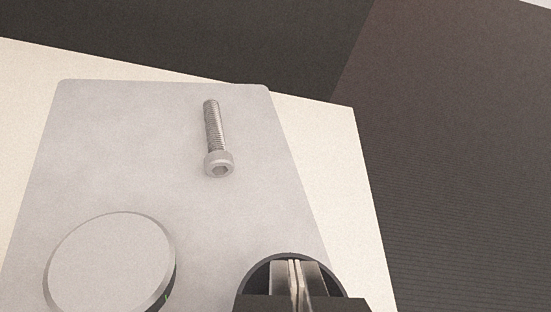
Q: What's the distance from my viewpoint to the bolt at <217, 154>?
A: around 30.6 centimeters
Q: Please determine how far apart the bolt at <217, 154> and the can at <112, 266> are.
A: around 13.4 centimeters
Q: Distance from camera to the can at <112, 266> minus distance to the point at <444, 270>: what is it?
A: around -89.8 centimeters
